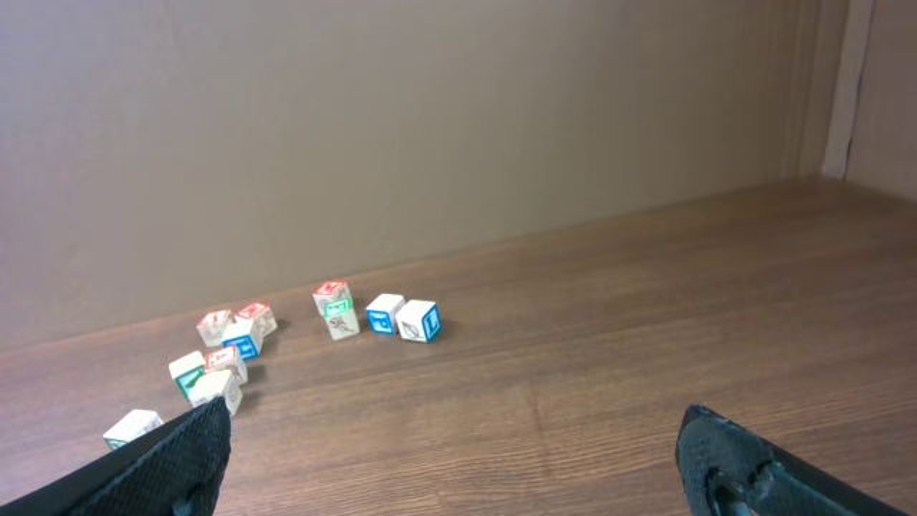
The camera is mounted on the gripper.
Is the blue-edged cube near [387, 303] less than 0.6 m from where the fingers end?
(A) Yes
(B) No
(A) Yes

my fingertips and the plain white cube near [141, 420]: how far apart?
(A) 0.404 m
(B) 0.254 m
(A) 0.404 m

